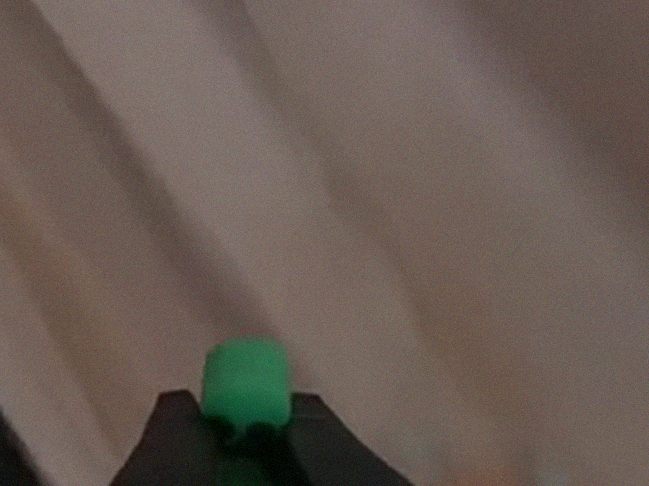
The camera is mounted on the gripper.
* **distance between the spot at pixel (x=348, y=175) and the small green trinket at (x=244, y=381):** 14 centimetres
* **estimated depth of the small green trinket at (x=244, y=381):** 10 centimetres
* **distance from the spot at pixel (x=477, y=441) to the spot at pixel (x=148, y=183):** 12 centimetres
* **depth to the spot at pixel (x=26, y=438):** 26 centimetres
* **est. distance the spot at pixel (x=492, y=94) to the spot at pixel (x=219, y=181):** 8 centimetres
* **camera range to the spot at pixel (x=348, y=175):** 23 centimetres
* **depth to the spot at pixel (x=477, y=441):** 22 centimetres
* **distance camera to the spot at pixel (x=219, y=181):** 24 centimetres
